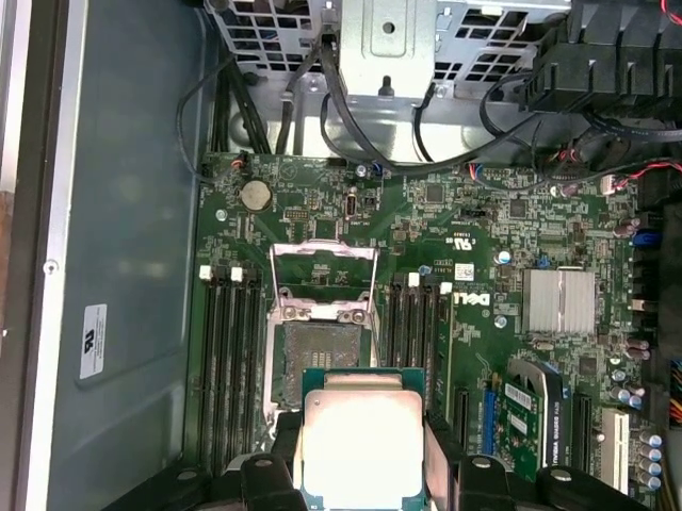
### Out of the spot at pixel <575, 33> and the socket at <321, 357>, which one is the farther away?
the socket at <321, 357>

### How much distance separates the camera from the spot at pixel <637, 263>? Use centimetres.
28.7 centimetres

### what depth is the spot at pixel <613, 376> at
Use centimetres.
28.5 centimetres

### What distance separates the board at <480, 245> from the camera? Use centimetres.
29.0 centimetres

